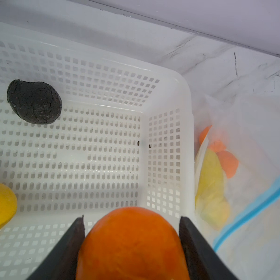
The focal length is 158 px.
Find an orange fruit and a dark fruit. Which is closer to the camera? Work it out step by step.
Orange fruit: pixel (131, 245), depth ≈ 7.2 cm
Dark fruit: pixel (34, 101), depth ≈ 22.5 cm
Depths: 7.2 < 22.5
Closer: orange fruit
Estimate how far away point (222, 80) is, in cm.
43.6
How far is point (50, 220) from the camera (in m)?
0.260
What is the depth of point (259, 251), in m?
0.412
